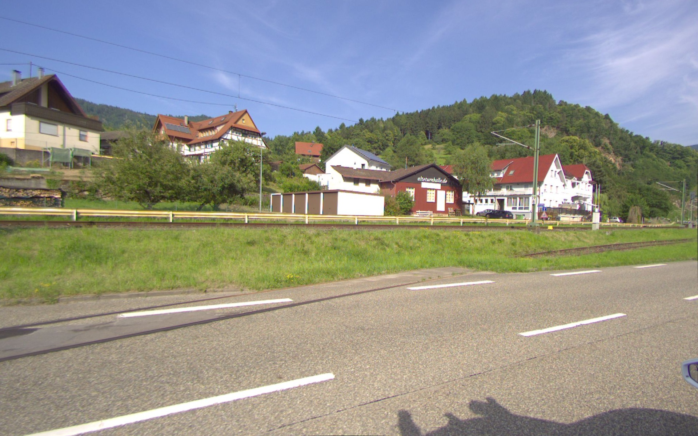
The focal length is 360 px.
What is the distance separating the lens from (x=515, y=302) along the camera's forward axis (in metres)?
7.15

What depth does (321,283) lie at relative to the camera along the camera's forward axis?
8.73 m

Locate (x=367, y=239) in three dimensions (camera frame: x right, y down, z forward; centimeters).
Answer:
(63, 76, 1450)

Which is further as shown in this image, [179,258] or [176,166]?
[176,166]

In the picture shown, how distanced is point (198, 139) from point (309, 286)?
6838cm

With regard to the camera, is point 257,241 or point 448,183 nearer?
point 257,241

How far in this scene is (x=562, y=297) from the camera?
7.73m

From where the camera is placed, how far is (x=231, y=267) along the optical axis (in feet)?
30.1

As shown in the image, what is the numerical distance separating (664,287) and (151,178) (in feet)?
96.0

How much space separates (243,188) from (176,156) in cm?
551

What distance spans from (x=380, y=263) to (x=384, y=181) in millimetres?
44276

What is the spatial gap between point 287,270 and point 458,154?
161 ft

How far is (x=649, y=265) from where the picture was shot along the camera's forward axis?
15097mm

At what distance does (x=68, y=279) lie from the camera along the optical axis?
271 inches

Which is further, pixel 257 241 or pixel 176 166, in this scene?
pixel 176 166

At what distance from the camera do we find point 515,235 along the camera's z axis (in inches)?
877

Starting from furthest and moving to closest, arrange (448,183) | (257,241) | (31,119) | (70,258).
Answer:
(448,183)
(31,119)
(257,241)
(70,258)

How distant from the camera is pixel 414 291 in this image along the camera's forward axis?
800 centimetres

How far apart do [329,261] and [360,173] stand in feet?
149

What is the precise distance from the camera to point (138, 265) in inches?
330

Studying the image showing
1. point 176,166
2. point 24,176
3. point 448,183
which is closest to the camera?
point 176,166

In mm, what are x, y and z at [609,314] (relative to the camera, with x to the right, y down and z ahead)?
(4529, 1589, 6300)

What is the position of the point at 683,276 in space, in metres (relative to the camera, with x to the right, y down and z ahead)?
(10.86, 1.75, 11.73)
